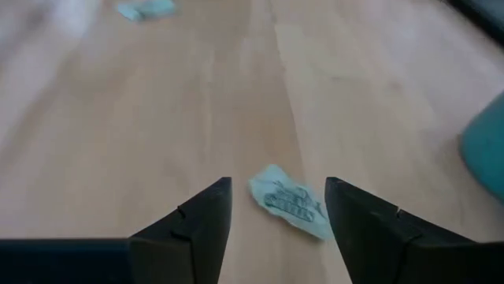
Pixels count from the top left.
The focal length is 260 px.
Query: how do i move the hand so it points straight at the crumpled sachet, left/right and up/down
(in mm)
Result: It needs 11 mm to the right and 32 mm down.
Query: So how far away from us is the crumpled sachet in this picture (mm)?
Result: About 155 mm from the camera.
